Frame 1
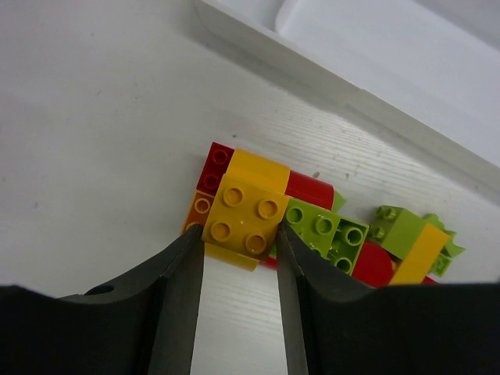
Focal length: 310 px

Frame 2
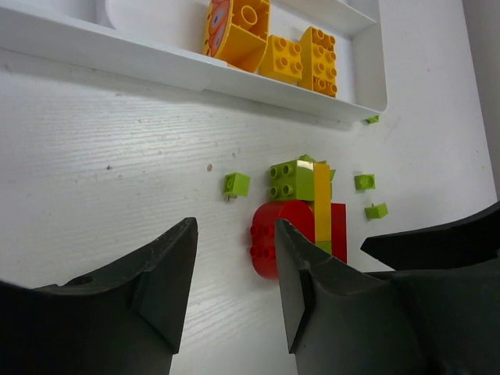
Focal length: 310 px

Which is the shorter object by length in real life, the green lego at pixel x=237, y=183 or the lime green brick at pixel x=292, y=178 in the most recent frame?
green lego

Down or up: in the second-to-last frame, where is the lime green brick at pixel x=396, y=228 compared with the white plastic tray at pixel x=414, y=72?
down

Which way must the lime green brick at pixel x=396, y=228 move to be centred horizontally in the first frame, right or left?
left

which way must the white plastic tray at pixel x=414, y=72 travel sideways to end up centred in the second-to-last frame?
left

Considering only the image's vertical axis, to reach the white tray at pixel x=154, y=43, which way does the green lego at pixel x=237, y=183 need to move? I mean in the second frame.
up

